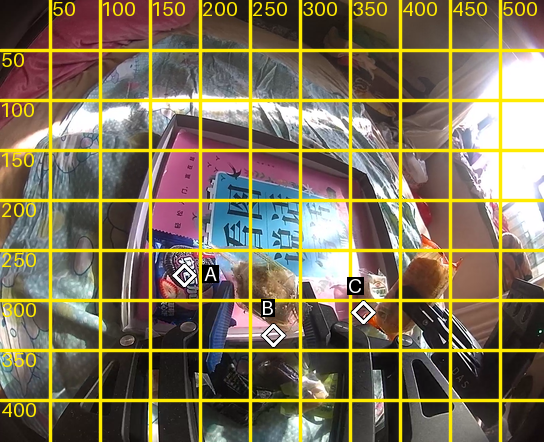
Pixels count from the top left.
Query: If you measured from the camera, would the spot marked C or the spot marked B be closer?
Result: The spot marked B
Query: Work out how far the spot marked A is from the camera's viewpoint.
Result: Around 13.9 cm
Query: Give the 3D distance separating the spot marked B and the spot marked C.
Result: Around 12.7 cm
